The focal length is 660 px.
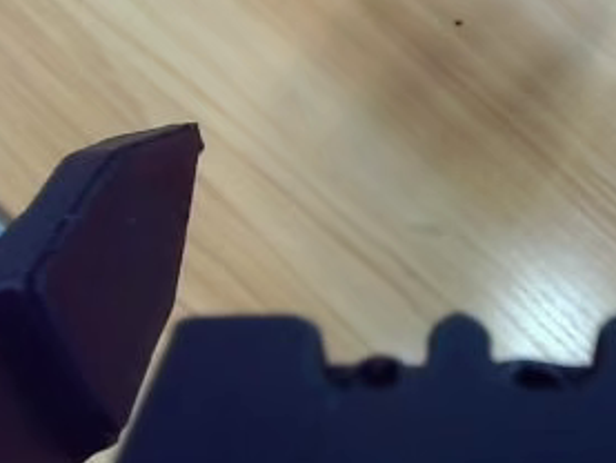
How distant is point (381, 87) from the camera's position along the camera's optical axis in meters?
0.285

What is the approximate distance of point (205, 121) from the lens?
30.5 cm

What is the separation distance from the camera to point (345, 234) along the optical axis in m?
0.292

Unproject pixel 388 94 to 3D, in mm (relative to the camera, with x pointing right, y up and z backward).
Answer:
(34, 60, -285)

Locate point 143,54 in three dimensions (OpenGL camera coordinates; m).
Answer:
(-0.072, 0.079, -0.311)

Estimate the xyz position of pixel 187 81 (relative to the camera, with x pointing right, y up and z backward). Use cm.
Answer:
(-5.2, 6.7, -30.6)

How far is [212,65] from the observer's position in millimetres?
304

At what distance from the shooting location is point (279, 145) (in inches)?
11.72

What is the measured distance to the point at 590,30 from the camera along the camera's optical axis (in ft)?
0.859

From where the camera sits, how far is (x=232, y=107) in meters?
0.302

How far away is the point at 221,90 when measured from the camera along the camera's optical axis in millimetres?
303

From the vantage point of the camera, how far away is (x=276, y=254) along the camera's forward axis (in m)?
0.300
